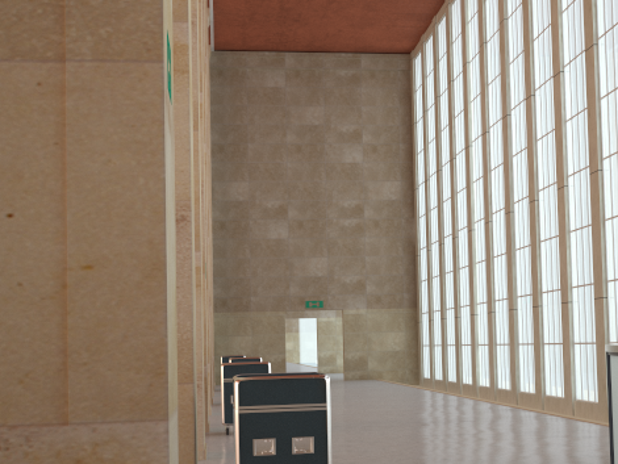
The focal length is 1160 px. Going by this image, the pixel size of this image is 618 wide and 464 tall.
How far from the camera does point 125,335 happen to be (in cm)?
674

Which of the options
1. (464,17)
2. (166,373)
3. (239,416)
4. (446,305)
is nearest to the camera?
(166,373)

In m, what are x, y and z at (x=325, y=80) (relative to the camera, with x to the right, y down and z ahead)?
(0.91, -7.99, 62.11)

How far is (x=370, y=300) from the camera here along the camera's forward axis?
61.1 metres

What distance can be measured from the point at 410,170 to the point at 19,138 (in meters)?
55.7

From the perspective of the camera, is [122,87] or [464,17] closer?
[122,87]

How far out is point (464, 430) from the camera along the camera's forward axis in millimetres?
23991

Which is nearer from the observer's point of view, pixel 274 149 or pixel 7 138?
pixel 7 138

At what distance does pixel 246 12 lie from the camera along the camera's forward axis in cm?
5478

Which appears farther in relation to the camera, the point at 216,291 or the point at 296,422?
the point at 216,291

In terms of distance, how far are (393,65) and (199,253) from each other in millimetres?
43746

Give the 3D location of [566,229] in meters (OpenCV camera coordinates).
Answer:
(7.71, -0.09, 34.40)

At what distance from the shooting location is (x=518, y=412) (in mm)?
29482

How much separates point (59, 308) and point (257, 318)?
5400cm

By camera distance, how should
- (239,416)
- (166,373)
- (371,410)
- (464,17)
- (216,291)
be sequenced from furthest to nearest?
(216,291)
(464,17)
(371,410)
(239,416)
(166,373)

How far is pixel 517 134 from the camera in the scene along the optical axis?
133ft

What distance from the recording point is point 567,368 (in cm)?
3433

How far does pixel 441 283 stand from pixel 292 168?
11.5 m

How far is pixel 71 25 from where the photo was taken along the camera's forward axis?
6.89m

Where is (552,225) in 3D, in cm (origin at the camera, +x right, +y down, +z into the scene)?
(771, -22, 3628)

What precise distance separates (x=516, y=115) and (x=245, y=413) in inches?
1168

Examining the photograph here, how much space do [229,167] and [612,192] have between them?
3308 cm

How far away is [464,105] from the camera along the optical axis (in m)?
48.7
